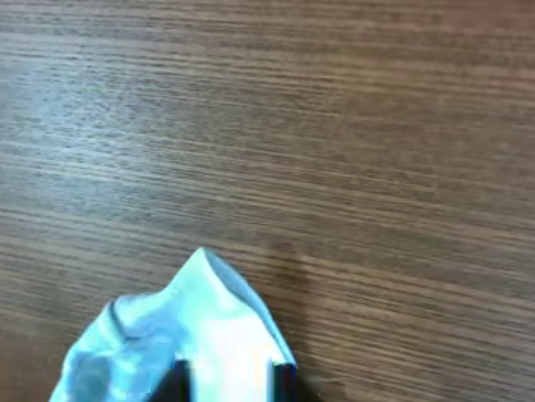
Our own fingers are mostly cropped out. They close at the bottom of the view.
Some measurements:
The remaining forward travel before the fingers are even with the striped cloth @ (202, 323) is 7 centimeters.
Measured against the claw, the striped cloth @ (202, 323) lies left.
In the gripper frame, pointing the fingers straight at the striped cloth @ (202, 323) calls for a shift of 1 centimeter left and 4 centimeters down.
